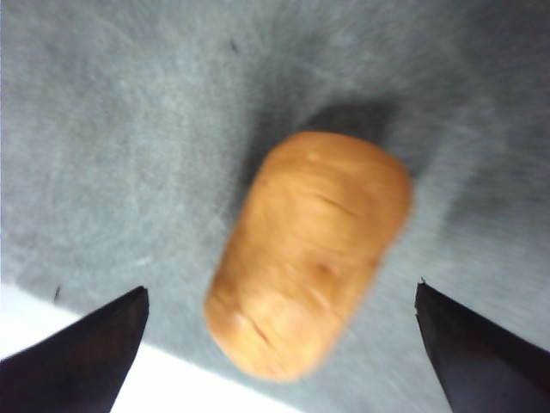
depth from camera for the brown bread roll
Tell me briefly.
Approximately 105 millimetres.
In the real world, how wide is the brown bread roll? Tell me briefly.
About 42 millimetres across.
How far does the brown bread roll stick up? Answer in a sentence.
It's 52 millimetres tall.
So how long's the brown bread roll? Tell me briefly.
80 millimetres, roughly.
